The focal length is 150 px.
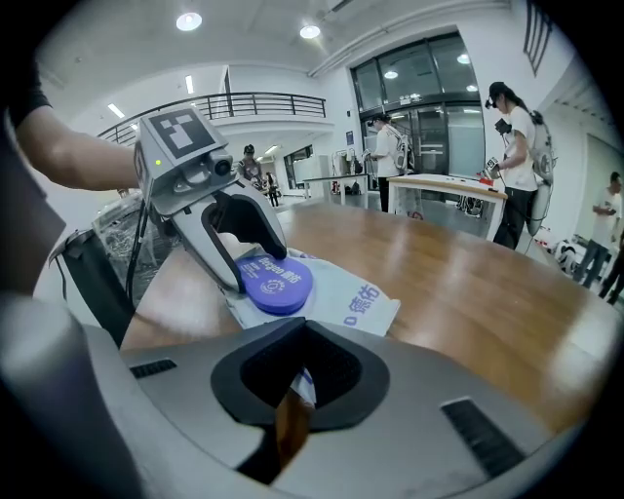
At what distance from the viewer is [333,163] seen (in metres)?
4.625

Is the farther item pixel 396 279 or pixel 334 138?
pixel 334 138

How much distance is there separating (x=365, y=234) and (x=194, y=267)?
0.362m

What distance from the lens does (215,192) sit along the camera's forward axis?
0.140 m

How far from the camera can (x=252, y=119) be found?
2.879m

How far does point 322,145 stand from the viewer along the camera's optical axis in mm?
4741

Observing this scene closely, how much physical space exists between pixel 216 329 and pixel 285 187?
6.603 metres

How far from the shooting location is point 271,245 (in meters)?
0.176

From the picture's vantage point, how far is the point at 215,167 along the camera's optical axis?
0.403 ft

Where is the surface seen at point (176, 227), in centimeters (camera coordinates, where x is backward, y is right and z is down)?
(-10.5, -11.8, -1.9)

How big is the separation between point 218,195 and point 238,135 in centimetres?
453.3

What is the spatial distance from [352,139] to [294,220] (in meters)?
4.747

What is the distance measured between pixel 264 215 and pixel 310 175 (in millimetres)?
5961

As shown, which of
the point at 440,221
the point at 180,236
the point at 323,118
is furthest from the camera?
the point at 323,118

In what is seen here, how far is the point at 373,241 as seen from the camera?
25.6 centimetres

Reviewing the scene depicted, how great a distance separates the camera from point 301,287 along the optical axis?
0.437ft

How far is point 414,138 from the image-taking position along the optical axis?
2.657 m

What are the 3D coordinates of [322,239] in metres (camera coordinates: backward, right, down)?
(-0.298, 0.027, -0.018)

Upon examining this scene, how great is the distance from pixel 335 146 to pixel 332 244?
5346mm

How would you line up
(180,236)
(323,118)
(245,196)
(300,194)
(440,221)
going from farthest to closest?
(300,194) → (323,118) → (440,221) → (245,196) → (180,236)

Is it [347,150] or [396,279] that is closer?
[396,279]

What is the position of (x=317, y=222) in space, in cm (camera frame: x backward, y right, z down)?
(-39.6, 2.3, -7.0)

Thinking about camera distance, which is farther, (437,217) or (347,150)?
(347,150)
